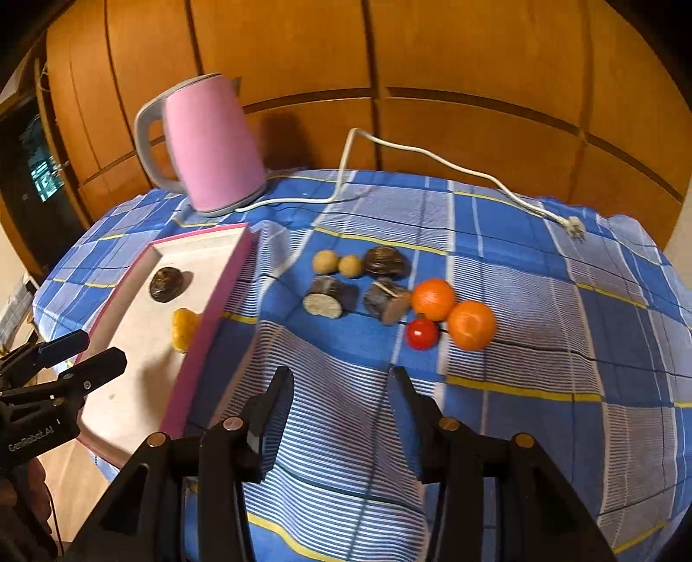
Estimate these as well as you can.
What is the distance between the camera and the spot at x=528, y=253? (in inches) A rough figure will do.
11 in from the camera.
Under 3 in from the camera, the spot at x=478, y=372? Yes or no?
no
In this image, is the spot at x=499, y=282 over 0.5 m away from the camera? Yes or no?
no
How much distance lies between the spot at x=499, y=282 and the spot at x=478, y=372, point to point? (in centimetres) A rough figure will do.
Best guess: 12 cm.
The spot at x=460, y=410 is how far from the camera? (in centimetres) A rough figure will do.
I'd estimate 17 cm.
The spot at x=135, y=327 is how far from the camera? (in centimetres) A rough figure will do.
I'd say 25 cm.
